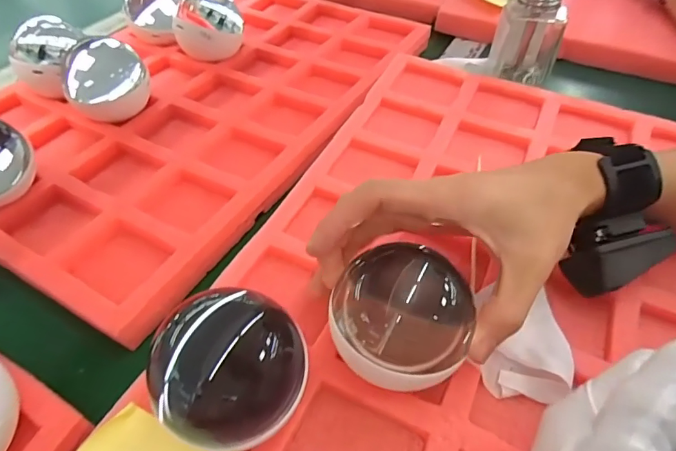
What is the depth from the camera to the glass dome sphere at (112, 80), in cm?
42.6
